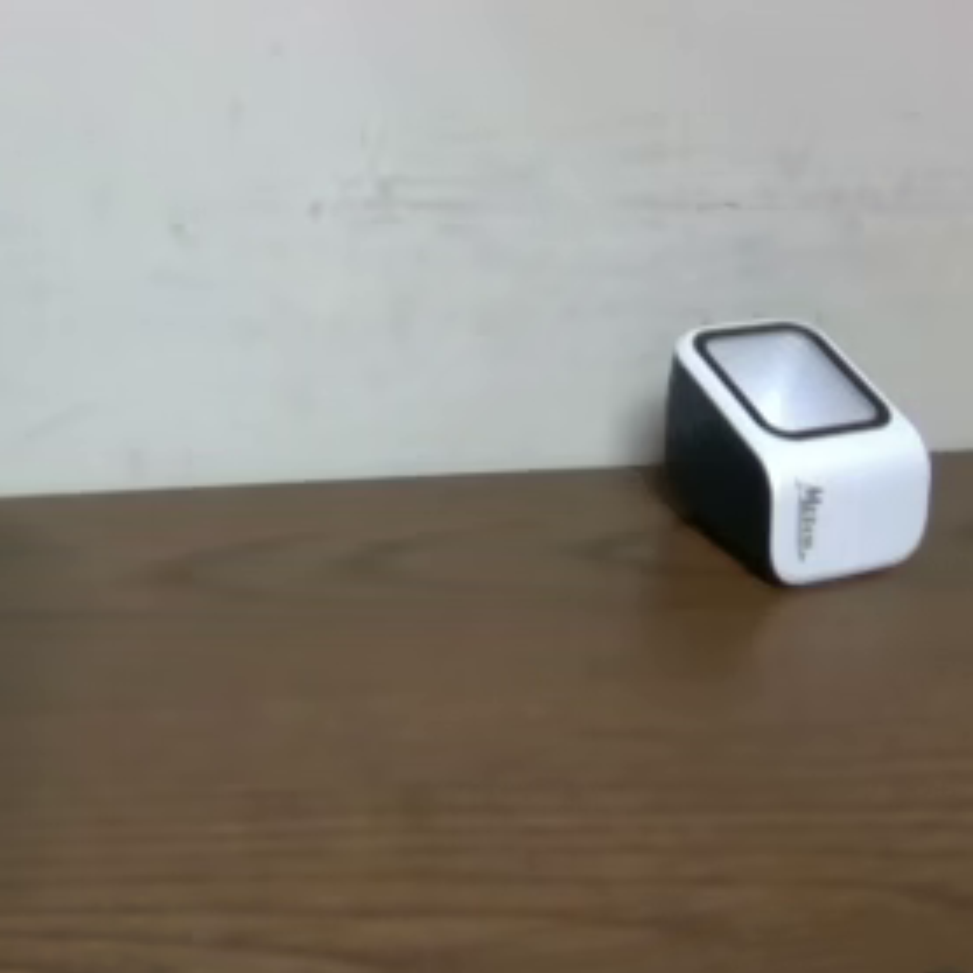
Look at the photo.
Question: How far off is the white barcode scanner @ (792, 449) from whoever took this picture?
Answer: Somewhere near 49.4 centimeters.

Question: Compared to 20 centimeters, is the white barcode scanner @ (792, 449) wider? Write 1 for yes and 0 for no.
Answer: 0

